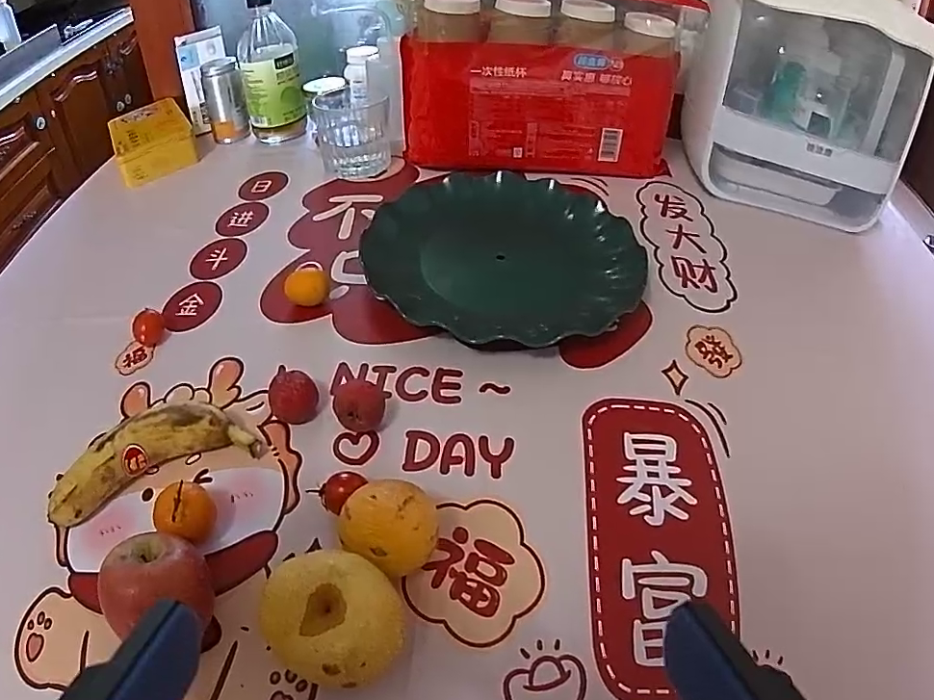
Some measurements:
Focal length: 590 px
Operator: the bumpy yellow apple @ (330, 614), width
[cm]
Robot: Roughly 7.0 centimetres
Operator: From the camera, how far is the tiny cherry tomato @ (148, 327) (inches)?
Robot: Roughly 17.0 inches
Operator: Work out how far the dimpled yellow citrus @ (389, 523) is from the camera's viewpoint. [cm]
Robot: Roughly 29.2 centimetres
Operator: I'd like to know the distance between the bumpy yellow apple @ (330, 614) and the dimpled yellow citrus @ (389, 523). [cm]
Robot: Roughly 5.5 centimetres
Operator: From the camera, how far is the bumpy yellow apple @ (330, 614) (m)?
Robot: Roughly 0.265 metres
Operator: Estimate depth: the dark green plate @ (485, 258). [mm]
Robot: Roughly 482 millimetres
